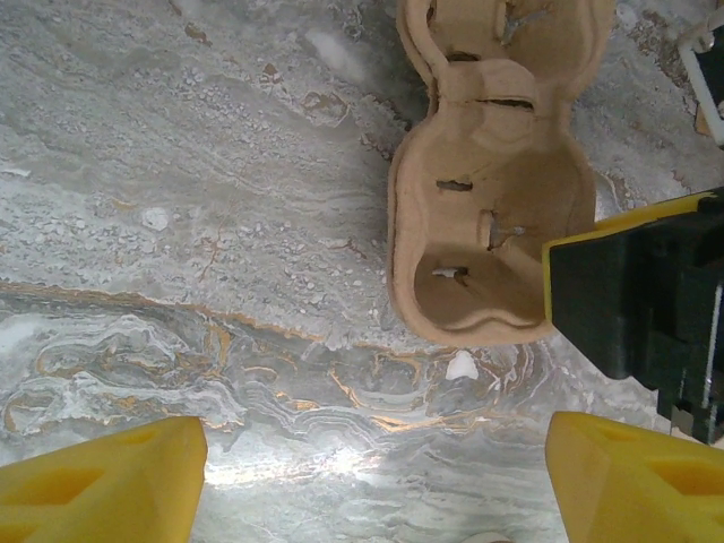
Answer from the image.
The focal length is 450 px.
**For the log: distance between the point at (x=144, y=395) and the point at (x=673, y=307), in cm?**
21.3 cm

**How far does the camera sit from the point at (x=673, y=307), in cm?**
It's 13.5 cm away.

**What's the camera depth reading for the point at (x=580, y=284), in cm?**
That's 16.7 cm.

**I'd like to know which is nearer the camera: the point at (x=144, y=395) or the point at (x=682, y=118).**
The point at (x=144, y=395), it seems.

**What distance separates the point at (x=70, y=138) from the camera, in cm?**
18.1 cm, roughly.

